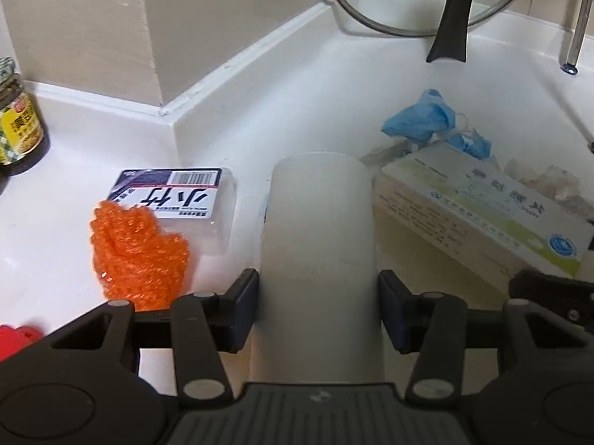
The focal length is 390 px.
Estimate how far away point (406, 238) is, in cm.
24.8
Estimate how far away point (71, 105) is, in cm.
28.4
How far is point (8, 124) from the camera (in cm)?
26.2
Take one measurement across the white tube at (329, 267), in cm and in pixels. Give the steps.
Physical size ≈ 4.3 cm
Edges: (260, 267), (376, 267)
Apparent size = 376 − 260 = 116 px
